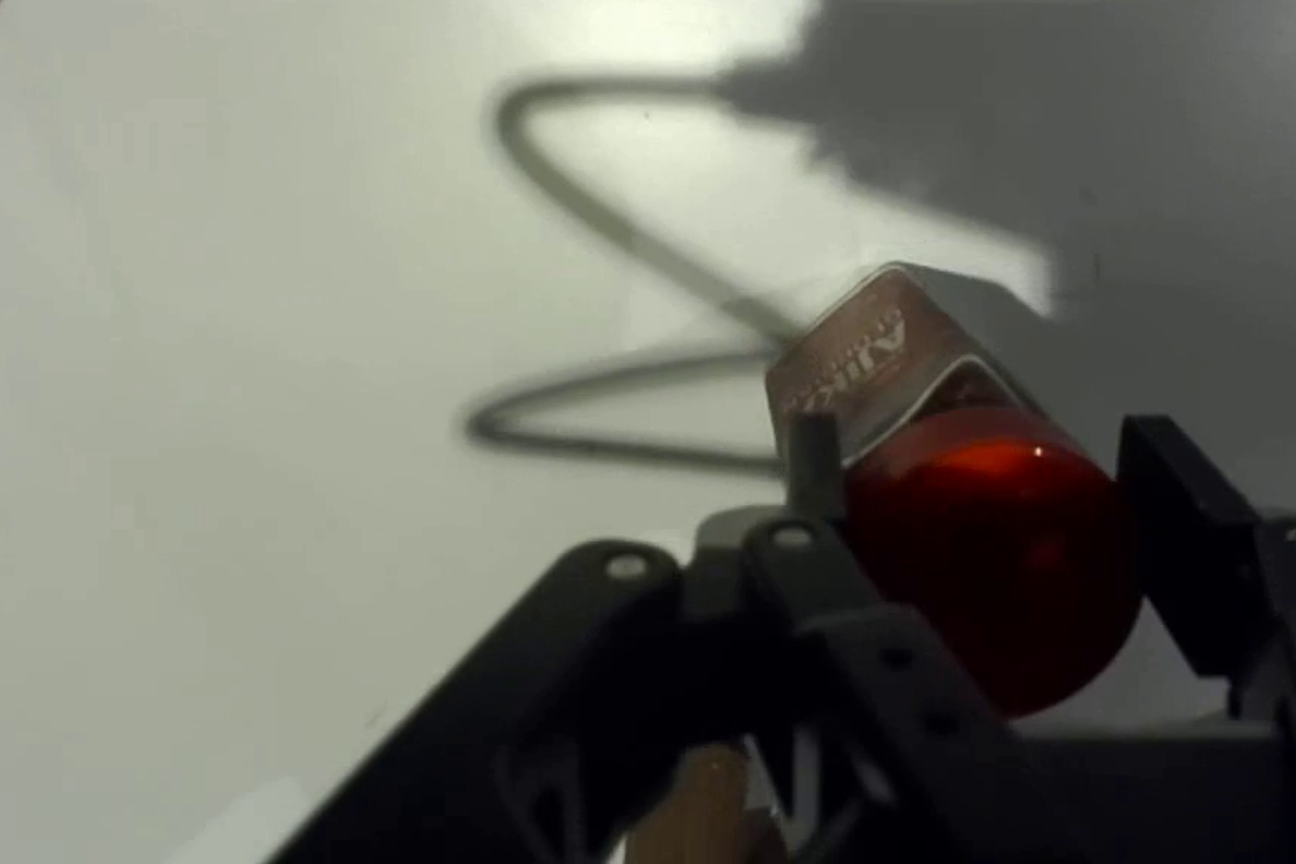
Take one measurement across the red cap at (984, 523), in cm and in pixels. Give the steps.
Real span ≈ 4.4 cm
Edge pixels: (894, 433), (1114, 654)
Apparent span = √((1114 − 894)² + (654 − 433)²) = 312 px
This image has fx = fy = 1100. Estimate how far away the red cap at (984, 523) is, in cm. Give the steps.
Distance = focal length × real span ÷ apparent span = 1100 × 4.4 ÷ 312 = 15.5 cm
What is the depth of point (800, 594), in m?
0.113
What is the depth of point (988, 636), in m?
0.155
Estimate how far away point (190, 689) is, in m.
0.289
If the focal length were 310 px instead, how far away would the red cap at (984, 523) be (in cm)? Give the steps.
Distance = focal length × real span ÷ apparent span = 310 × 4.4 ÷ 312 = 4.4 cm
